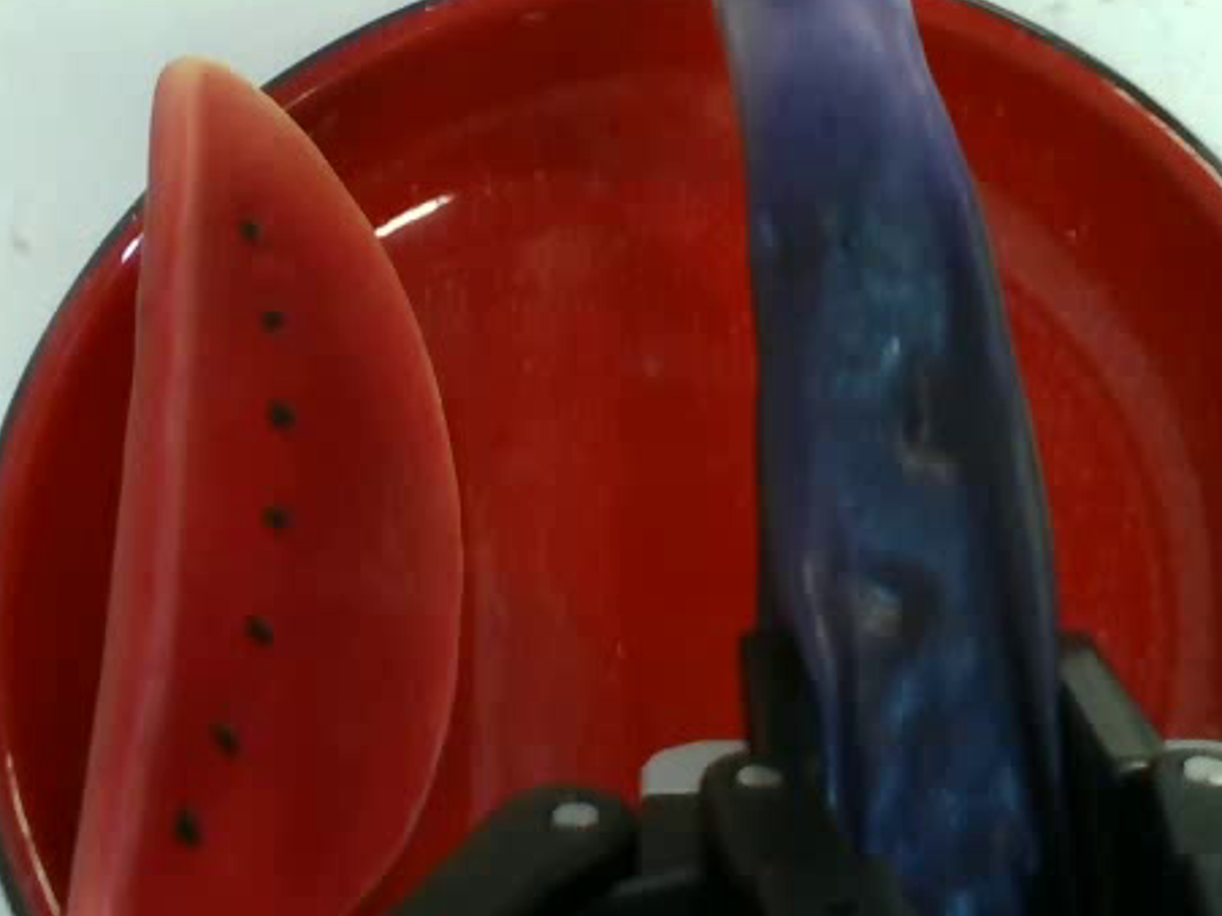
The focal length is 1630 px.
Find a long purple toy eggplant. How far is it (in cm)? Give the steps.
Location: (892, 497)
Edge pixels: (763, 391), (1017, 373)
Span in pixels = sqrt((1017 - 763)^2 + (391 - 373)^2) = 255 px
Physical span ≈ 2.6 cm
Distance = focal length * physical span / span in pixels = 1630 * 2.6 / 255 = 16.6 cm
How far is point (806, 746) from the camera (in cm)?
14.5
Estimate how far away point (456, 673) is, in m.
0.30
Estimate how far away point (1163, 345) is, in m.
0.30
